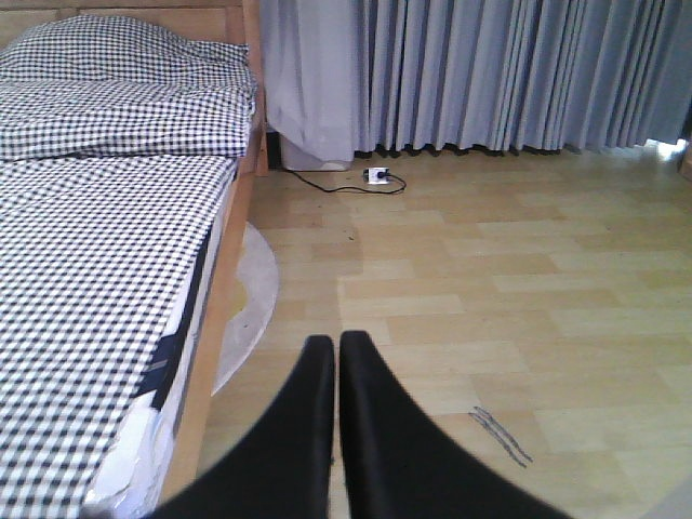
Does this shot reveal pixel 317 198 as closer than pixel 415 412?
No

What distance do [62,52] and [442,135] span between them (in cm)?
173.7

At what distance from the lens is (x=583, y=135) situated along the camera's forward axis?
275.9cm

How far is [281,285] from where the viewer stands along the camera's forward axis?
69.87 inches

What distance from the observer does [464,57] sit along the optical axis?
8.479 ft

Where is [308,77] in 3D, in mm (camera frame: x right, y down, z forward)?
(-116, -711, 2380)

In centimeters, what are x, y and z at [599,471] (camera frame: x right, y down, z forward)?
(57.6, 51.1, 117.3)

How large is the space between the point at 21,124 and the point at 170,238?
0.69 metres

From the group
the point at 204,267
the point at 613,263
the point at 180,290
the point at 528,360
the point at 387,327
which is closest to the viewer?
the point at 180,290

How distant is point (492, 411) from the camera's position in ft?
4.32

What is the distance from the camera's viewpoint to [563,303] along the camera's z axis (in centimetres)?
170.3

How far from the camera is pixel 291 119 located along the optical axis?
8.001 feet

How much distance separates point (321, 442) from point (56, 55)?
2185 mm

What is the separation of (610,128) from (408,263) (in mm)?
1570

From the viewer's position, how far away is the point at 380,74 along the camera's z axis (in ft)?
8.40

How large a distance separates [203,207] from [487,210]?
1.43m

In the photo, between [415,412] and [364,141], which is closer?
[415,412]

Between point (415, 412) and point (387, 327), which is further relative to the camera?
point (387, 327)

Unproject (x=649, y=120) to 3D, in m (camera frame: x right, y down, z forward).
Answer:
(1.601, -0.595, 2.743)

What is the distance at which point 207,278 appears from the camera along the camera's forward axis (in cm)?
103.7

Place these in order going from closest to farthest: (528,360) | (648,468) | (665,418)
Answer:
(648,468) < (665,418) < (528,360)

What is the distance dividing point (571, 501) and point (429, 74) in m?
1.99

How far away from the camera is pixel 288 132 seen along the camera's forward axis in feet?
8.02
